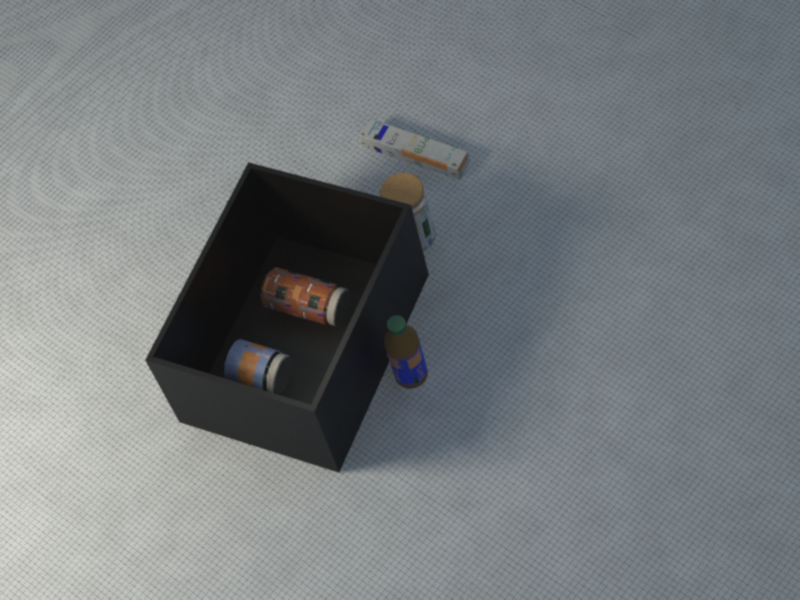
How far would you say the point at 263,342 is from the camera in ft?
10.359

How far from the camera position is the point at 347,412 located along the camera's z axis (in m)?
2.970

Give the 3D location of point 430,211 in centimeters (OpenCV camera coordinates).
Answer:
(5.3, -15.2, 315.3)

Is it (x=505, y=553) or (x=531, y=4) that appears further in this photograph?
(x=531, y=4)

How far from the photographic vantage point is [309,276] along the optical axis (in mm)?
3213

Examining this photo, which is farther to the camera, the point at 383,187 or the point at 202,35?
the point at 202,35

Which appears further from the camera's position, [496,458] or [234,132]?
[234,132]

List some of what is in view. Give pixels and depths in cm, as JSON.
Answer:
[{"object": "box", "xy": [415, 149], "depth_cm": 328.0}, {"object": "jar", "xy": [305, 297], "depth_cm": 311.1}]

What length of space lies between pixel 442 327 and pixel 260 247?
0.356m

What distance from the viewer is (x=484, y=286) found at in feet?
10.343

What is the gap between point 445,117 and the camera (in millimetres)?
3350

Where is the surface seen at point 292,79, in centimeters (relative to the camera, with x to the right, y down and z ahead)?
(-20.3, -41.6, 344.9)

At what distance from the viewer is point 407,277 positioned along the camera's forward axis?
3076mm

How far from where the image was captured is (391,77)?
3.416 metres

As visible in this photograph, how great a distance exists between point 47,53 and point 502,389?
1189 millimetres

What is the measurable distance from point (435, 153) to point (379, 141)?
0.355 feet

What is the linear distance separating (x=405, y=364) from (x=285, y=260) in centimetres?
36.4

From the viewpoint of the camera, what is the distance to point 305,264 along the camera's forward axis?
3227mm
